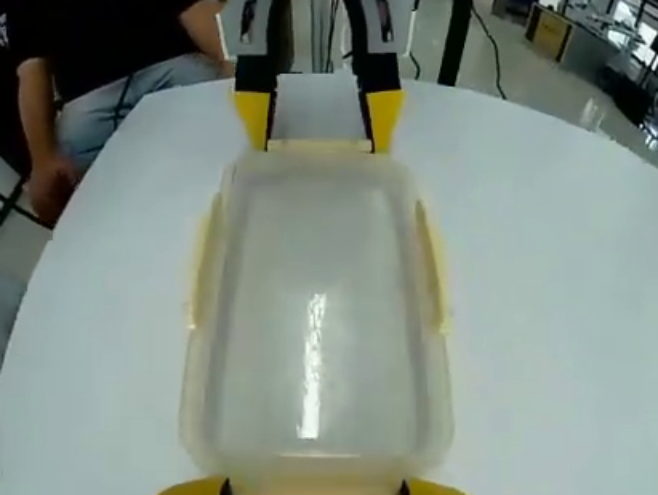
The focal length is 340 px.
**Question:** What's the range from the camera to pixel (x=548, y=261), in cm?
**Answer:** 19.7

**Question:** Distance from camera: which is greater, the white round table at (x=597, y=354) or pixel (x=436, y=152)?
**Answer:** pixel (x=436, y=152)

